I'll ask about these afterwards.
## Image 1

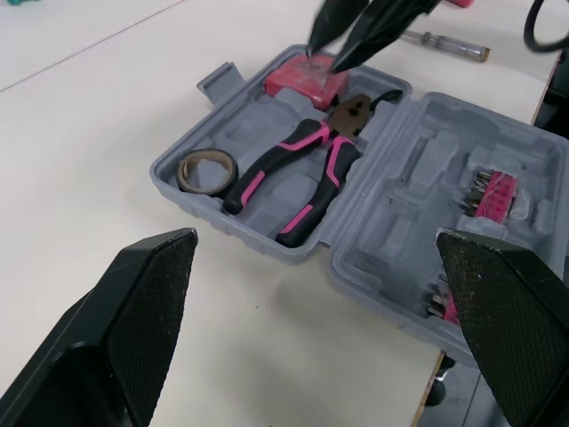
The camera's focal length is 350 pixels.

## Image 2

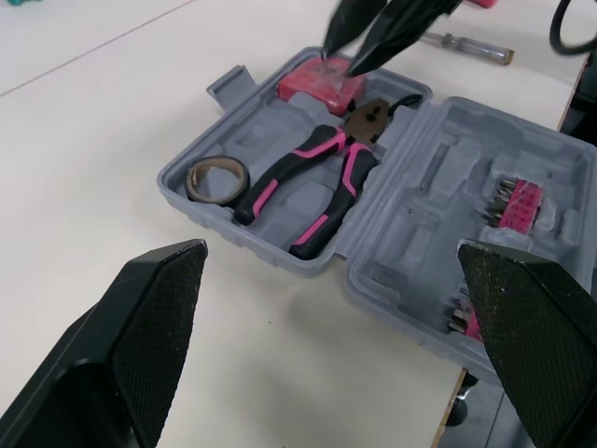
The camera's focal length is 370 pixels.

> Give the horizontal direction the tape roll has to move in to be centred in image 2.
right
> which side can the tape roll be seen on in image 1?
left
